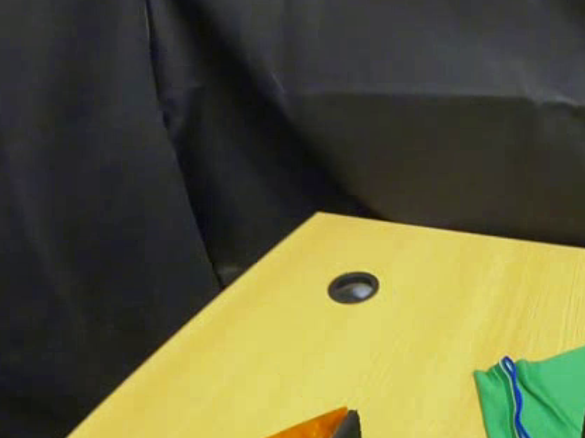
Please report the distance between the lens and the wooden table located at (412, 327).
0.374 m
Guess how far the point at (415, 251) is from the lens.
0.483 m
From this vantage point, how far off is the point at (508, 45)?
0.365 m
